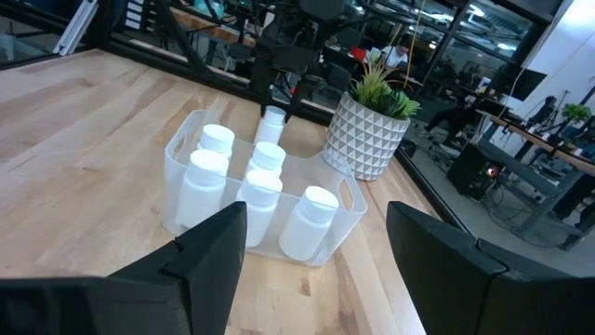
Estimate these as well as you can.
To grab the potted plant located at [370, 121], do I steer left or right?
right
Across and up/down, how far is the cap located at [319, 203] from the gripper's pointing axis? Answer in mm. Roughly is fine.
right 12 millimetres, down 73 millimetres
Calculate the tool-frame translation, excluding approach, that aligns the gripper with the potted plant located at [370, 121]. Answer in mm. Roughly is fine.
right 114 millimetres, down 50 millimetres
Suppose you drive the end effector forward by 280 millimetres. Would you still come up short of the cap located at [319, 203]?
no
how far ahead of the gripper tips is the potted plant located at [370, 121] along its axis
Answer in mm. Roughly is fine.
approximately 401 millimetres
